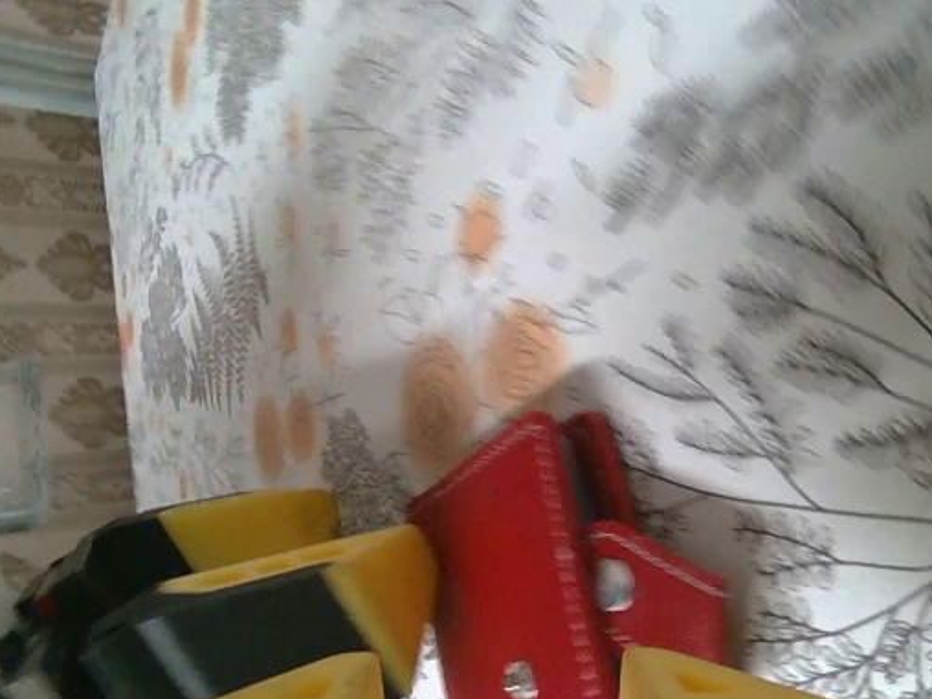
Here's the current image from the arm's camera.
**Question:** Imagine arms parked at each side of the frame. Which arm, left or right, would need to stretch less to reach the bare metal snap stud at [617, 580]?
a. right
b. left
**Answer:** a

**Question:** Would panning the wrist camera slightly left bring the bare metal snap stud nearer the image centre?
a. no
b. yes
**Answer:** a

